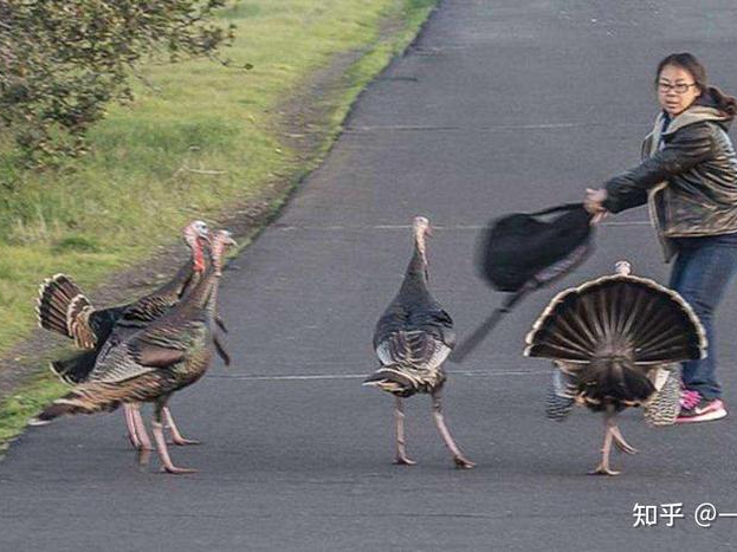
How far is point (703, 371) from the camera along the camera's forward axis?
16.6m

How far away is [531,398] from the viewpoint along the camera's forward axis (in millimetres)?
17448

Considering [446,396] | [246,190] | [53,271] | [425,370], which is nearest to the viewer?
[425,370]

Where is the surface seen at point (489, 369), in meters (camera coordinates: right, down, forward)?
(0.67, 0.52, 18.78)

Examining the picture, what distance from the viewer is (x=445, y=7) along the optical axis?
5662 cm

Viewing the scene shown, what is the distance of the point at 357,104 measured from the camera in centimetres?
3700

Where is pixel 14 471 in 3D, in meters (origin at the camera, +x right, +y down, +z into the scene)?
(-1.59, 0.88, 15.28)

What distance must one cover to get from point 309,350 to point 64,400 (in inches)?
213

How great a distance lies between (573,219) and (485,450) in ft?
3.93

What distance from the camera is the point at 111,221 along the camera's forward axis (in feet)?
87.9

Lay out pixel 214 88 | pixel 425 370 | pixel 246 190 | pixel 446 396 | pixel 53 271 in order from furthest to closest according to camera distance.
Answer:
1. pixel 214 88
2. pixel 246 190
3. pixel 53 271
4. pixel 446 396
5. pixel 425 370

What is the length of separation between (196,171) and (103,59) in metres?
4.16

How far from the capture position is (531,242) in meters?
15.9

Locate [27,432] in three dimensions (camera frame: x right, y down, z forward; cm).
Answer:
(-166, 76, 1656)

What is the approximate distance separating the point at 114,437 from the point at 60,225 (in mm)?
10238

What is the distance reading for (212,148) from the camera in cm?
3157

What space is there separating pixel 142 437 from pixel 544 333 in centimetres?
204

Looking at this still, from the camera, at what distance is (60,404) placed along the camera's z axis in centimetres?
1418

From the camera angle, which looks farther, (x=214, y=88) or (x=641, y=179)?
(x=214, y=88)

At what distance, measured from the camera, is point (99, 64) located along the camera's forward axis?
2609cm

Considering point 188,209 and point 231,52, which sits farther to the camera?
point 231,52

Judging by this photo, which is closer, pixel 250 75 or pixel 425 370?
pixel 425 370

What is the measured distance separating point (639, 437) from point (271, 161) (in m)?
15.9
